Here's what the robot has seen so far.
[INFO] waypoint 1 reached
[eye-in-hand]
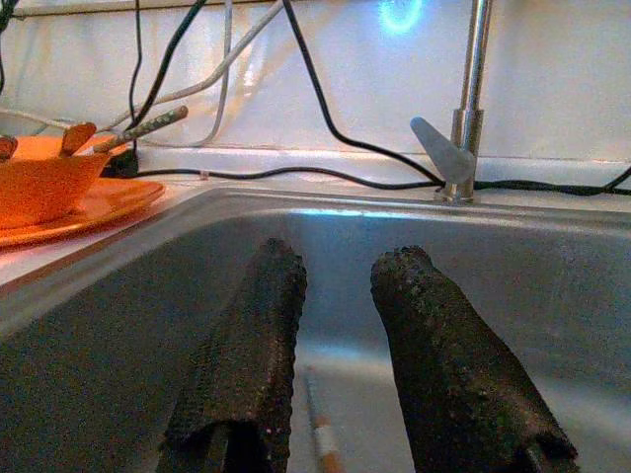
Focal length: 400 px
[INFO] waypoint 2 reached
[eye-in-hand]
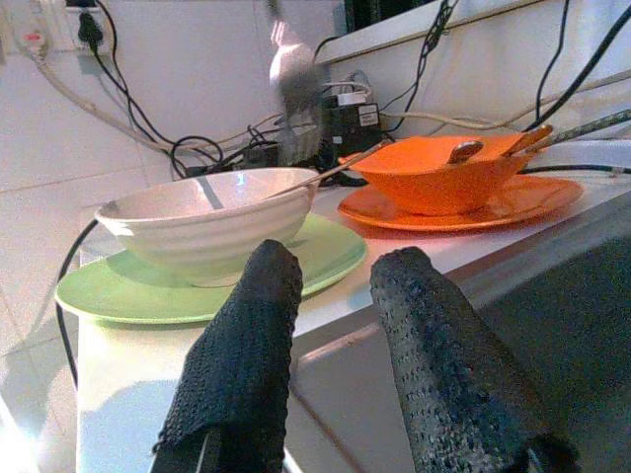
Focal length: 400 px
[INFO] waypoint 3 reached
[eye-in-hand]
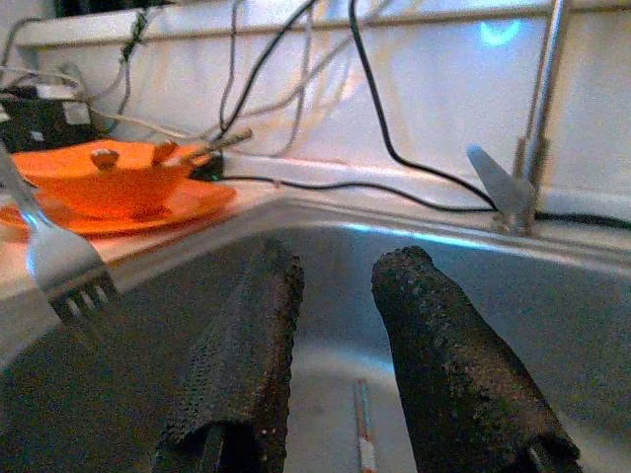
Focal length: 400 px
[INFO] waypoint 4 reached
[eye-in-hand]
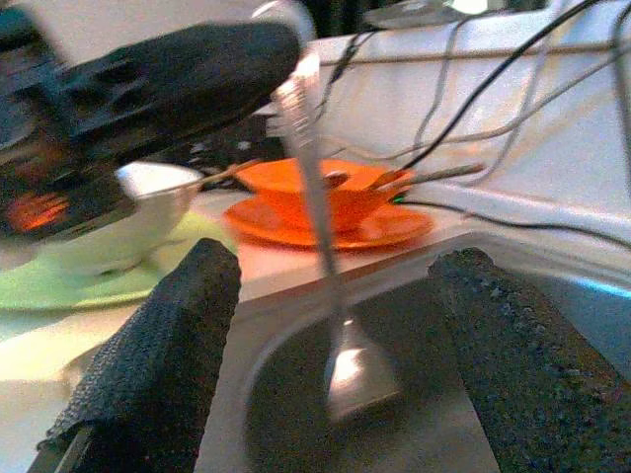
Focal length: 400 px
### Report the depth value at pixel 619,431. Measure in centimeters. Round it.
about 5 centimetres

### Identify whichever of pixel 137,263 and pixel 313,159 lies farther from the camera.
pixel 137,263

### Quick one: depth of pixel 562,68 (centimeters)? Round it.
about 41 centimetres

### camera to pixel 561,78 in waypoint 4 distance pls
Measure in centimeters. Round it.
about 41 centimetres

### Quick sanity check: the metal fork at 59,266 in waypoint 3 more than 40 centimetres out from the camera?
no

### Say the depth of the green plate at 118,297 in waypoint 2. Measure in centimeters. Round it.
about 27 centimetres

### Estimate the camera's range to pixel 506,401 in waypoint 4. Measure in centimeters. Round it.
about 7 centimetres

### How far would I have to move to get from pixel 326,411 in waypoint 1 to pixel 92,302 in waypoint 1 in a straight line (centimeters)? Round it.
about 23 centimetres

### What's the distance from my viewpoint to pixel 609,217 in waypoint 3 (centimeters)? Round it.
about 38 centimetres

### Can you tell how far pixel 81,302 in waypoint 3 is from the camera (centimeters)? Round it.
about 18 centimetres

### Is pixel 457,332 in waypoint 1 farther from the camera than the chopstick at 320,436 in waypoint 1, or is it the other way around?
the chopstick at 320,436 in waypoint 1

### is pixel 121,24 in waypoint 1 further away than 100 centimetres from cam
no

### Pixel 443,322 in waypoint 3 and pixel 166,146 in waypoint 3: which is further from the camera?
pixel 166,146 in waypoint 3

